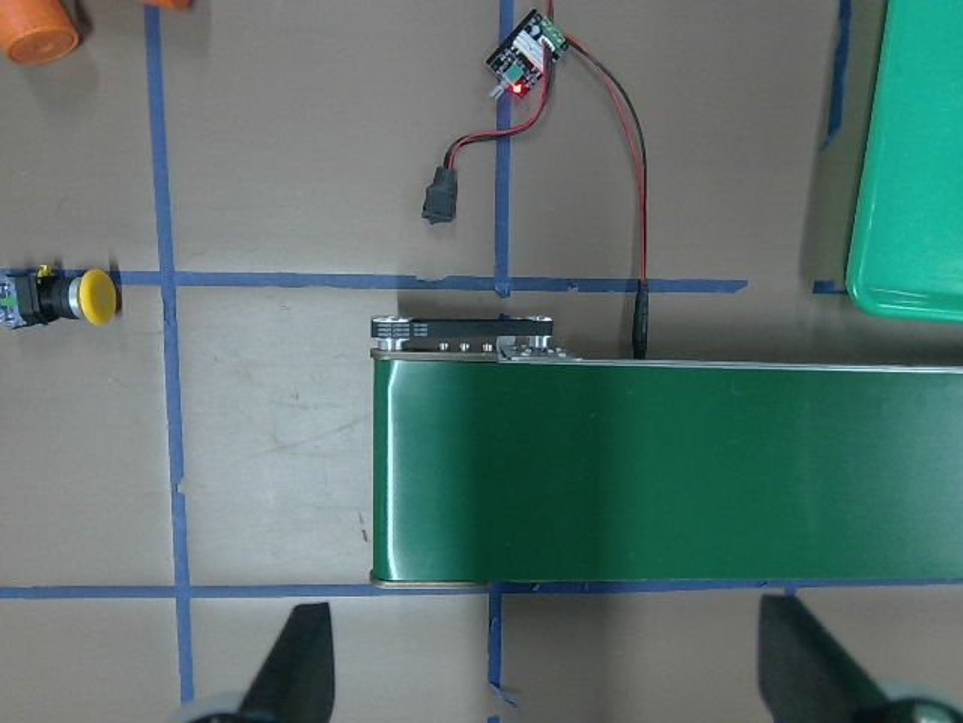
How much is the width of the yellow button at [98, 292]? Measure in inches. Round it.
That'd be about 1 inch.
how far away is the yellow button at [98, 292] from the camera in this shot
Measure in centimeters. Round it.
Looks like 47 centimeters.
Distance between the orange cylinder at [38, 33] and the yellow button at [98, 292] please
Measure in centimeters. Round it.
I get 17 centimeters.
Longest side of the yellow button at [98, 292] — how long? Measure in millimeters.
Around 37 millimeters long.
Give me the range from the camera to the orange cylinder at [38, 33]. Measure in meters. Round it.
0.44 meters, roughly.
